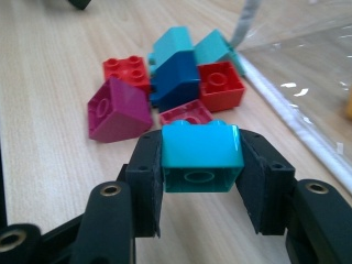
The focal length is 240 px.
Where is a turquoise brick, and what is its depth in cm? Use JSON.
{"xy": [200, 157], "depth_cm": 9.4}
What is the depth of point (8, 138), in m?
0.162
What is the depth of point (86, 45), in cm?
22.4
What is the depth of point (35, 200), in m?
0.139
